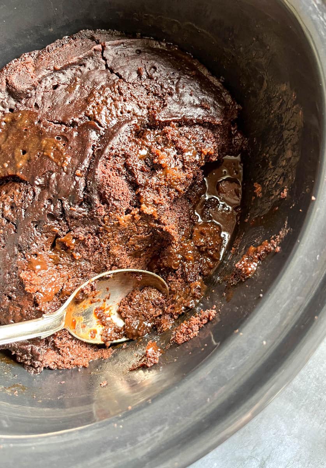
Q: Range to the chocolate crumb at column 192, row 325? Tell me briefly.
A: Around 28.0 centimeters.
Q: What's the end-to-end length of the chocolate crumb at column 192, row 325? Tell me briefly.
A: Maybe 3.3 centimeters.
